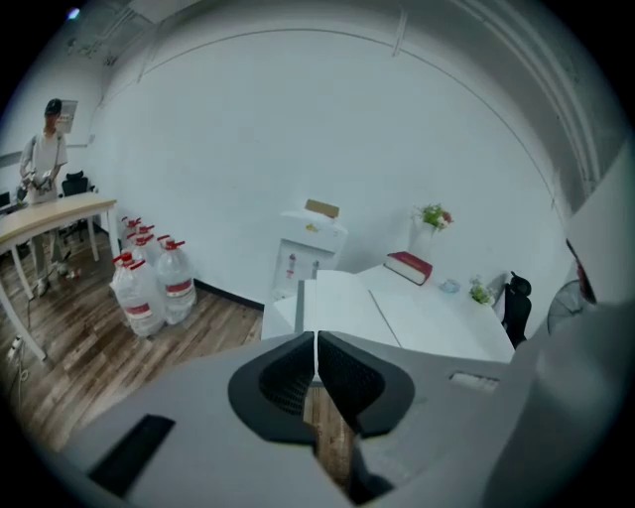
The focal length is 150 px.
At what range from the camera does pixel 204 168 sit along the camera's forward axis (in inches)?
32.91

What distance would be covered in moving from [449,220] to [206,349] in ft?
5.643

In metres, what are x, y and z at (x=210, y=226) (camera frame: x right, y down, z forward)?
(-0.813, -0.217, 0.992)

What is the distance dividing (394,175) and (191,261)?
67.64 inches

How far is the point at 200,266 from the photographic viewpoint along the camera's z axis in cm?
113.4

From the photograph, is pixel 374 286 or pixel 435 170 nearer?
pixel 374 286

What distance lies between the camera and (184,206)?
0.949 m

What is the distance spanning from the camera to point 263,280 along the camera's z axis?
1.115 meters

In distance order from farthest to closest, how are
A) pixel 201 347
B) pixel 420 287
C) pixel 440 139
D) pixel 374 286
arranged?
pixel 201 347
pixel 440 139
pixel 420 287
pixel 374 286

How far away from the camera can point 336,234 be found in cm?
63.7

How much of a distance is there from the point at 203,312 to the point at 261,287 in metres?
0.584

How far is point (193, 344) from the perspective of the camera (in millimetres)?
799

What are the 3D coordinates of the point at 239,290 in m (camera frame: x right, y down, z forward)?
(-0.666, 0.299, 1.177)

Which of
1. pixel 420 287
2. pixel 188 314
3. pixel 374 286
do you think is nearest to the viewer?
pixel 374 286

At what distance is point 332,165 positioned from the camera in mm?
794

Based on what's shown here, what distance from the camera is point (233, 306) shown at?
4.059 ft

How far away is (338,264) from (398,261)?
0.486 metres

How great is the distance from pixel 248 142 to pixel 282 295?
37.85 inches

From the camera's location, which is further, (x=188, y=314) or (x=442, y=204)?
(x=188, y=314)

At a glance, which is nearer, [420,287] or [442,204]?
[420,287]

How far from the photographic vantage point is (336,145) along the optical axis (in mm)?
750

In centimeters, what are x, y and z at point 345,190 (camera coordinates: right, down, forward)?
(16.4, -38.6, 83.9)

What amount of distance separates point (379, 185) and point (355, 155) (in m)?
0.223
